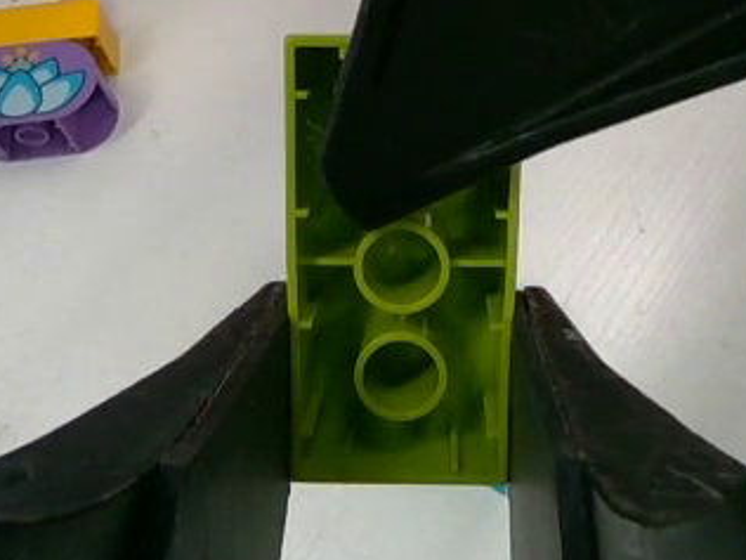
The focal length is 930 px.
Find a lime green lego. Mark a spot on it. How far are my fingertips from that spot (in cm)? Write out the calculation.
Where the fingertips would meet: pixel (395, 308), depth ≈ 14.9 cm
Lime green lego: pixel (400, 308), depth ≈ 12.1 cm
Ahead = object depth - fingertip depth = 12.1 - 14.9 = -2.8 cm
Right of the fingertips ≈ 0.2 cm
Down from the fingertips ≈ -0.3 cm
Straight-line distance = √(ahead² + right² + down²) = √((-2.8)² + 0.2² + (-0.3)²) = 2.8 cm
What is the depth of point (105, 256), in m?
0.376
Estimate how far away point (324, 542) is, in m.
0.330
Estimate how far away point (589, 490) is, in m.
0.072
